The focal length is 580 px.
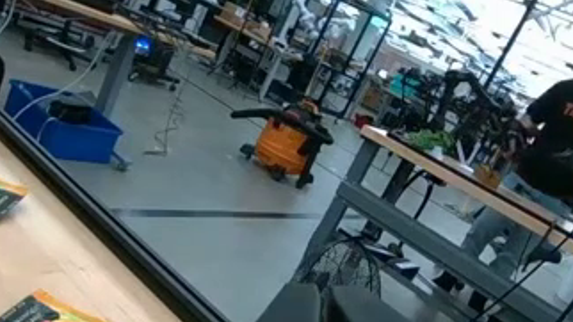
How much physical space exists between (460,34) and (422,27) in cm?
27.9

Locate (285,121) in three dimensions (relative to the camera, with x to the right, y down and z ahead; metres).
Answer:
(-0.011, -0.271, 4.084)

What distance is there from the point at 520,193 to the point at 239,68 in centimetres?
291.9

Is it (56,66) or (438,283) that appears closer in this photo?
(438,283)

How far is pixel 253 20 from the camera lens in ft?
15.132

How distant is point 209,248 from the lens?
2.640m

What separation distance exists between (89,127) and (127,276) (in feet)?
8.091

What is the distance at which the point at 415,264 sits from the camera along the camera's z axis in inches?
114.57

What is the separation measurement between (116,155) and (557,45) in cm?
246.3

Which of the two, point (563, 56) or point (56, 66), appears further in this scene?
point (56, 66)

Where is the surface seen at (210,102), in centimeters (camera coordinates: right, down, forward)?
(-71.7, -54.6, 542.6)

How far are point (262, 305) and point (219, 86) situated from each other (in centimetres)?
310.0

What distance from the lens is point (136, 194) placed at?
282.7 centimetres

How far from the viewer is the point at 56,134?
262.8cm

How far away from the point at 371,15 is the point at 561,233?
2701 millimetres

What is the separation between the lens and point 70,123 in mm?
2715

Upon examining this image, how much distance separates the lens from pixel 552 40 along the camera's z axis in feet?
10.422

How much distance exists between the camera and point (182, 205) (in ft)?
9.735

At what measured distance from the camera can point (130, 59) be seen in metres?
3.155

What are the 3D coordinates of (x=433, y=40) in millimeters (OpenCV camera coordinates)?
(1089, -896, 4384)
